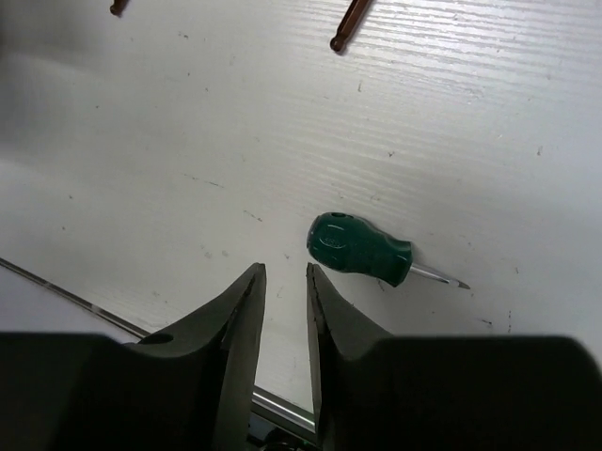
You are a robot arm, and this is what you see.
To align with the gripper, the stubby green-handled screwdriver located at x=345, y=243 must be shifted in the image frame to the left.
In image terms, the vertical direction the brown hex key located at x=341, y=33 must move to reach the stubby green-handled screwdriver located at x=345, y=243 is down.
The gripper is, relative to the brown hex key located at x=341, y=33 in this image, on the left.
